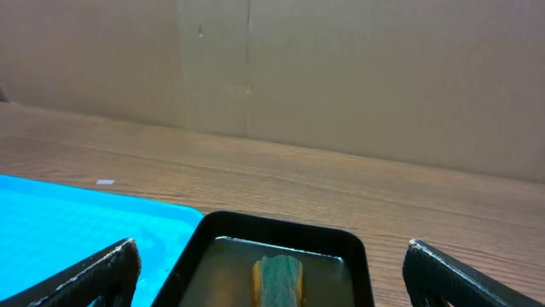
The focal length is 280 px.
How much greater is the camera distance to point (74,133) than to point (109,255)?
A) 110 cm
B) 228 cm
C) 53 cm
C
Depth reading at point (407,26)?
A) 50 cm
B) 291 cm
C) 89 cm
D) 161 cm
A
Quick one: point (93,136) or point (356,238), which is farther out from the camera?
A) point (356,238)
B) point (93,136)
B
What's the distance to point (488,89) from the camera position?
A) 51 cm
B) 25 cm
A
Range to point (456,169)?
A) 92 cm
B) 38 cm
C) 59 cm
C
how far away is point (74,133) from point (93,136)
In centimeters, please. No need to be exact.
5 cm.
